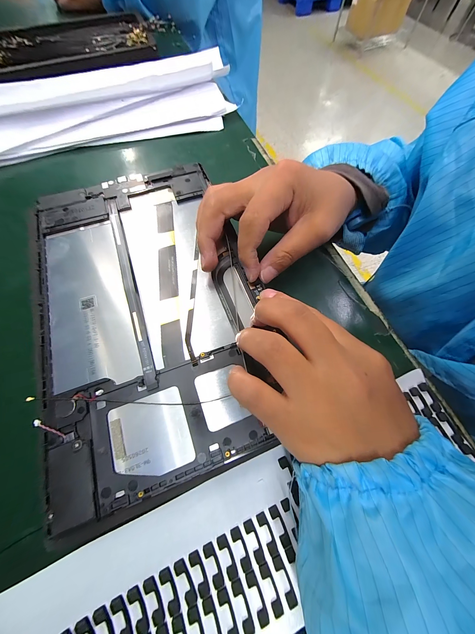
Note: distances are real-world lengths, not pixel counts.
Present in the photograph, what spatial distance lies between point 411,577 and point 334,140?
229.9cm

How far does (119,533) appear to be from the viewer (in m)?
0.114

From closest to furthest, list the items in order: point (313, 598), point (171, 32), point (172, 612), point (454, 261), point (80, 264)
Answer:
point (313, 598), point (172, 612), point (454, 261), point (80, 264), point (171, 32)

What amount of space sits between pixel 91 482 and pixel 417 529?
14.1cm

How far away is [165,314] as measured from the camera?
0.500ft

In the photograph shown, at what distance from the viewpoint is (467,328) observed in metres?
0.148

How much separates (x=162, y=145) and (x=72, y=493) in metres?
0.330

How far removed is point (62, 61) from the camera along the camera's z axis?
0.306 meters

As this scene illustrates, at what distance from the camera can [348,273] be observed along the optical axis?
0.650ft

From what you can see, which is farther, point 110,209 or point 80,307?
point 110,209

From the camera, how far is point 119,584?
0.372 feet

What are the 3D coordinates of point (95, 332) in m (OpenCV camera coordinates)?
(-0.094, 0.011, 0.148)

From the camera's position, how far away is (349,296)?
191mm

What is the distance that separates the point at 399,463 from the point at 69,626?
0.560 ft

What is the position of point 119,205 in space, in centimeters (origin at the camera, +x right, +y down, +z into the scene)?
(-9.9, -9.4, 18.9)

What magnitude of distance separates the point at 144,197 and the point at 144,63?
0.268m

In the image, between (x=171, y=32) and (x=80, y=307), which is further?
(x=171, y=32)

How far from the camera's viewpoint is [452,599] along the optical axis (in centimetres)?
7.0

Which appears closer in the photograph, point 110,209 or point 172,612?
point 172,612

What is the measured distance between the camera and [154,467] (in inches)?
4.67

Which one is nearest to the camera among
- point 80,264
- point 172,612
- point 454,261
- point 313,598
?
point 313,598

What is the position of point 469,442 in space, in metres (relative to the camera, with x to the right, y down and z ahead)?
(0.151, 0.082, 0.145)

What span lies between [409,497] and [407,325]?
5.57 inches
